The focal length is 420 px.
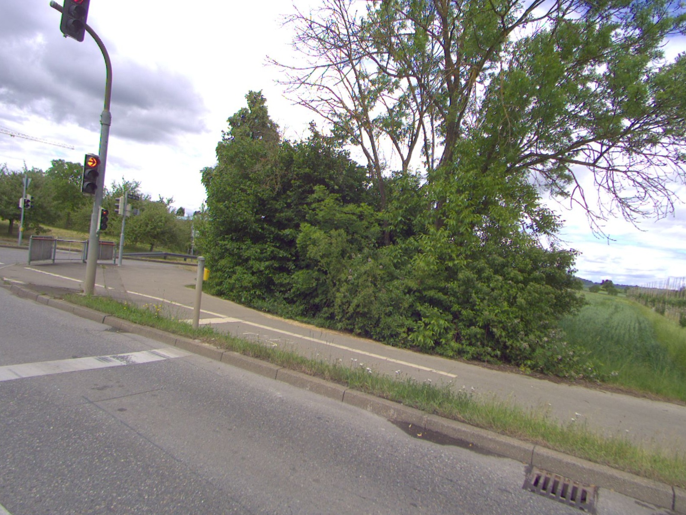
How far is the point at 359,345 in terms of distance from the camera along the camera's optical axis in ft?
31.3

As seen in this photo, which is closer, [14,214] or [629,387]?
[629,387]

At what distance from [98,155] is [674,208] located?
1195 cm

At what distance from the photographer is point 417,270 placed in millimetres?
10008

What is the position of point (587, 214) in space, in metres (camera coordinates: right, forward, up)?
(5.41, 9.33, 0.91)

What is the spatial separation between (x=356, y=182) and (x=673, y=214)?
31.1 ft

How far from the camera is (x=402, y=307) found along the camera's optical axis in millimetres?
10509

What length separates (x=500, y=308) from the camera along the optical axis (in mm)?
9663

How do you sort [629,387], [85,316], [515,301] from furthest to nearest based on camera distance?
[515,301] → [629,387] → [85,316]

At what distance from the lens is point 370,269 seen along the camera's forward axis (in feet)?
33.9

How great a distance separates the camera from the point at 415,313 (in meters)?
10.6

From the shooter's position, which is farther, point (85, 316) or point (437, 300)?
point (437, 300)

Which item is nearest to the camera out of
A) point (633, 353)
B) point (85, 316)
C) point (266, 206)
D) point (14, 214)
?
point (85, 316)

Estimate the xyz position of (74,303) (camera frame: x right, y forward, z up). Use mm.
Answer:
(-5219, 8256, -855)

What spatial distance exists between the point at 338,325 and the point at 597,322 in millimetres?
17910

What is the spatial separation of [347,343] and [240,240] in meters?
6.95

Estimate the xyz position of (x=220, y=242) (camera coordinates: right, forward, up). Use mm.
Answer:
(-4391, 15260, 501)

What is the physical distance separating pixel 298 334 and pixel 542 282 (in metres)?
5.81

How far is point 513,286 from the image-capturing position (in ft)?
32.5

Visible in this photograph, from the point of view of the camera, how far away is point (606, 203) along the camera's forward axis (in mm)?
11170

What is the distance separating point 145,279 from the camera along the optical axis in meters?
16.7

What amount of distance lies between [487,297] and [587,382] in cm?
275

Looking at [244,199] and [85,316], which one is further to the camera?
[244,199]
